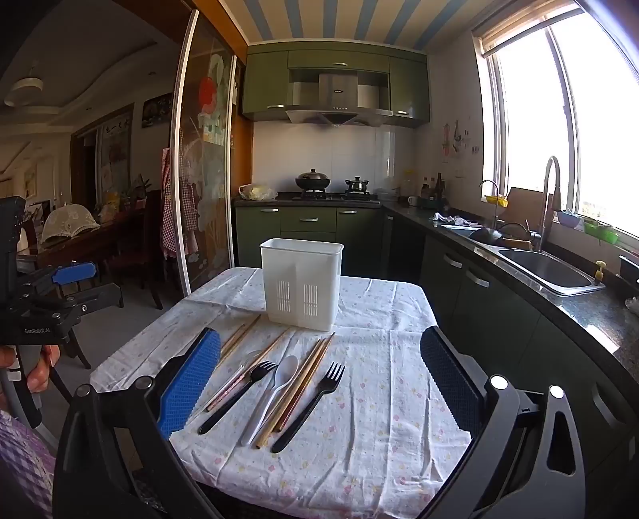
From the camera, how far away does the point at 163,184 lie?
135.4 cm

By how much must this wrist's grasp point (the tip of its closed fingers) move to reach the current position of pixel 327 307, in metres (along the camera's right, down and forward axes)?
(0.017, 0.042, 0.309)

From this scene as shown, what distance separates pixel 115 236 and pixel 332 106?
2.219 meters

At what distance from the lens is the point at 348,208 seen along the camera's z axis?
2013 mm

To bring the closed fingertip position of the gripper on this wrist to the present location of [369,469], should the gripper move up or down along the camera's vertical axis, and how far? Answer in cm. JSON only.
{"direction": "down", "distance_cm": 18.9}

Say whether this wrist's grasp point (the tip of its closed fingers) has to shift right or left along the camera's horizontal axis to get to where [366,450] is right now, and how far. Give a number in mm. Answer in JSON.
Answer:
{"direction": "right", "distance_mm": 55}

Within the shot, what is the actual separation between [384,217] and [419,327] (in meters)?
1.634

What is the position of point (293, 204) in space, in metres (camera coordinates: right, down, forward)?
(-0.202, -0.494, 2.007)

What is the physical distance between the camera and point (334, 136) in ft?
7.574

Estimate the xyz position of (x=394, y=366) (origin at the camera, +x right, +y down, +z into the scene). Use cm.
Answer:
(12.6, 16.7, 36.3)

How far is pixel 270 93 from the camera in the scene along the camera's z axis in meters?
1.825

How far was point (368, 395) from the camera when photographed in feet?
1.006

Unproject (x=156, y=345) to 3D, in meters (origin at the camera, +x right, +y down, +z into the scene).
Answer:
(-0.301, 0.154, 0.372)

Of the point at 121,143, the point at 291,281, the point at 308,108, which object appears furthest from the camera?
the point at 121,143

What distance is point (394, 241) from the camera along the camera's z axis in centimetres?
171.7

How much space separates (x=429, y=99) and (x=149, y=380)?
261.4cm

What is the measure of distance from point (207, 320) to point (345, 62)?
7.762 ft

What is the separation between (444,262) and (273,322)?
31.11 inches

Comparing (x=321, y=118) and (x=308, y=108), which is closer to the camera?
(x=308, y=108)

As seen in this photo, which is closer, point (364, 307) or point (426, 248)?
point (364, 307)

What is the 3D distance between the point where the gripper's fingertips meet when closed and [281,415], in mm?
215

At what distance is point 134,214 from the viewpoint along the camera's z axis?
1791 mm

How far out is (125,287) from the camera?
204.2 centimetres

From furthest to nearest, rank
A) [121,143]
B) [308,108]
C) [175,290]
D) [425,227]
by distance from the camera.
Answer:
[121,143]
[175,290]
[308,108]
[425,227]

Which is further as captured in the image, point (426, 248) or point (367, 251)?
point (367, 251)

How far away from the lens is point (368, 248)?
2.134 meters

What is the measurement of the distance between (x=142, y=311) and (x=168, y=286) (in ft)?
1.601
